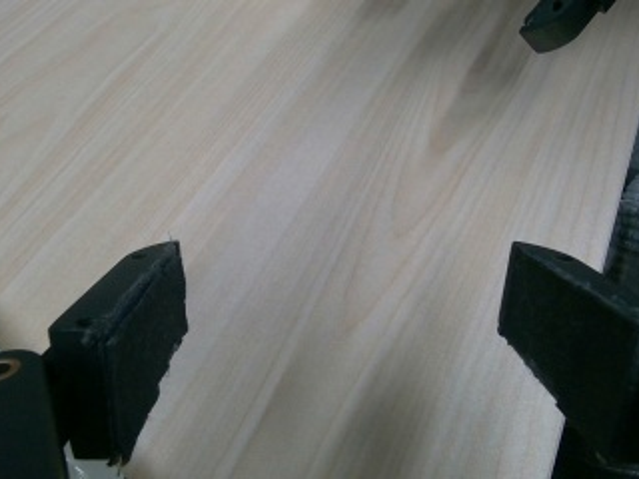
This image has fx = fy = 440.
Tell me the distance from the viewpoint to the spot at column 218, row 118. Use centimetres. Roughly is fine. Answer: Estimated at 19 cm.
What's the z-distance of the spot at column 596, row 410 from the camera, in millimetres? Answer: Maybe 73 mm.
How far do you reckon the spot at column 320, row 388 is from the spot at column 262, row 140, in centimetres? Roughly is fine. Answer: Somewhere around 11 cm.
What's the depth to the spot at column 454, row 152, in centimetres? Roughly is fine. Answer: Depth: 18 cm.
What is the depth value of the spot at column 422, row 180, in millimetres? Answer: Somewhere near 174 mm.
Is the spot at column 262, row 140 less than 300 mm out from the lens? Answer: yes
